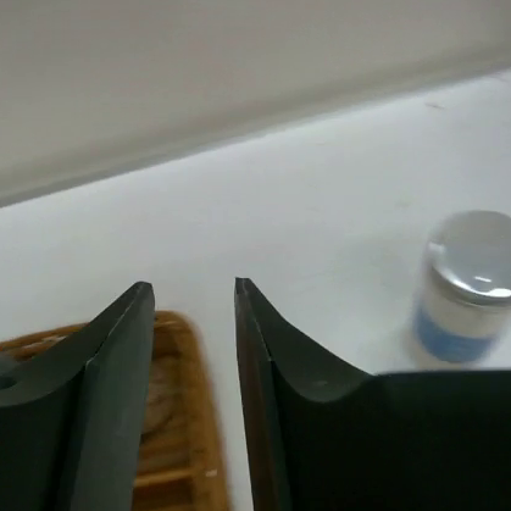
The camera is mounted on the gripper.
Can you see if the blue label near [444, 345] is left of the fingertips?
no
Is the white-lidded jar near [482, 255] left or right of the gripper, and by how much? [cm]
16.2 centimetres right
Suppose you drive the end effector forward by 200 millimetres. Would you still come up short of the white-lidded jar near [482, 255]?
no
